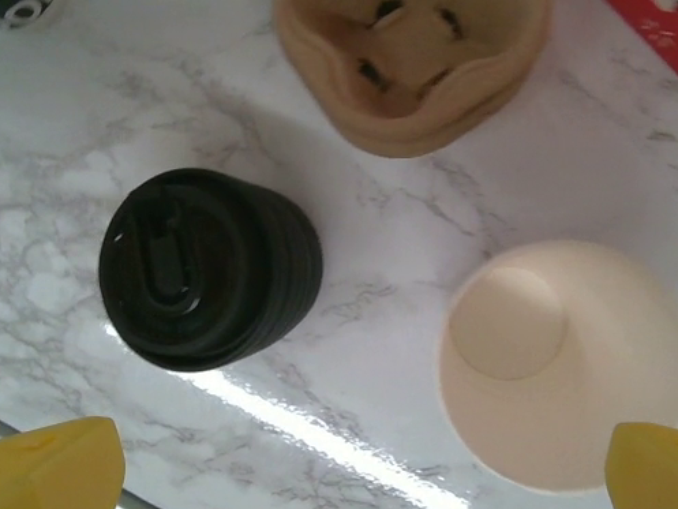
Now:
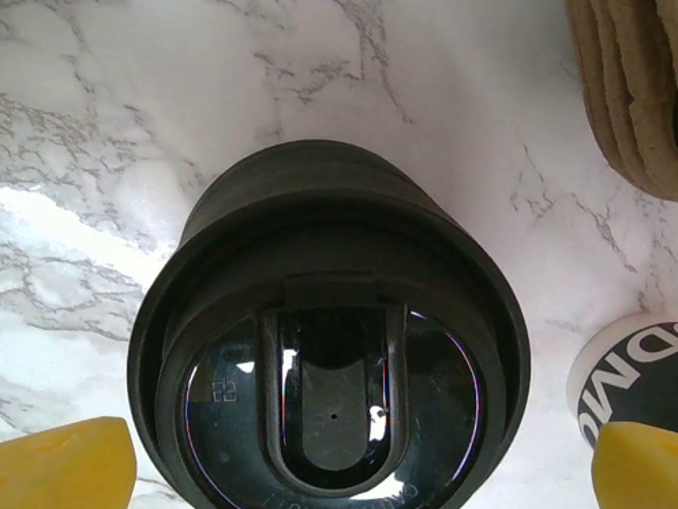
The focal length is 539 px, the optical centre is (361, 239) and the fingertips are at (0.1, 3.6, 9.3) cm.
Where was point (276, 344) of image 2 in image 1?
[136, 230]
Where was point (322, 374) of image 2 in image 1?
[157, 241]
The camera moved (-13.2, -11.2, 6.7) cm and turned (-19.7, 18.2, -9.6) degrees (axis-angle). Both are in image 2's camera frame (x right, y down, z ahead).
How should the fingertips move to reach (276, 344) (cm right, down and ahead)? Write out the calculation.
In image 1: (136, 230)
Lens distortion: small
Without the rotation = (136, 230) rotated by (19.7, -18.2, 9.6) degrees = (-117, -61)
Shift in y = -61 - 344 = -405 px
Pixels from centre = -61 - 239 = -300 px
Depth = (focal length · move down - pixels from centre · move ahead) / shift = (539 · (-11.2) - (-300) · 6.7) / (-405) = (-6036.8 - (-2010)) / (-405) = -4026.8 / (-405) = 9.9 cm
Right of the camera = (x - centre x) · depth / focal length = (276 - 361) · 9.9 / 539 = -1.6 cm
Down from the camera = (y - centre y) · depth / focal length = (344 - 239) · 9.9 / 539 = 1.9 cm
From the fingertips = (right, down, depth) - fingertips = (-1.6, 1.9, 9.9) - (0.1, 3.6, 9.3) = (-1.7, -1.7, 0.6) cm
Between the fingers? maybe
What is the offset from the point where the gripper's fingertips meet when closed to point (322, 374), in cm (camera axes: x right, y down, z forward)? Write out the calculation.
In image 1: (157, 241)
Lens distortion: small
Without the rotation = (157, 241) rotated by (19.7, -18.2, 9.6) degrees = (-83, -37)
Shift in y = -37 - 374 = -411 px
Pixels from centre = -37 - 239 = -276 px
Depth = (focal length · move down - pixels from centre · move ahead) / shift = (539 · (-11.2) - (-276) · 6.7) / (-411) = (-6036.8 - (-1849.2)) / (-411) = -4187.6 / (-411) = 10.2 cm
Right of the camera = (x - centre x) · depth / focal length = (322 - 361) · 10.2 / 539 = -0.7 cm
Down from the camera = (y - centre y) · depth / focal length = (374 - 239) · 10.2 / 539 = 2.6 cm
From the fingertips = (right, down, depth) - fingertips = (-0.7, 2.6, 10.2) - (0.1, 3.6, 9.3) = (-0.8, -1.0, 0.9) cm
Between the fingers? maybe
